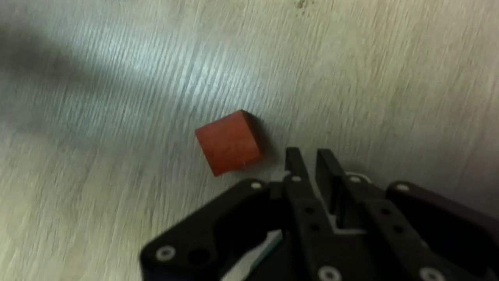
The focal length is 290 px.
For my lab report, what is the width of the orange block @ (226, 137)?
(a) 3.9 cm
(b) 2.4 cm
a
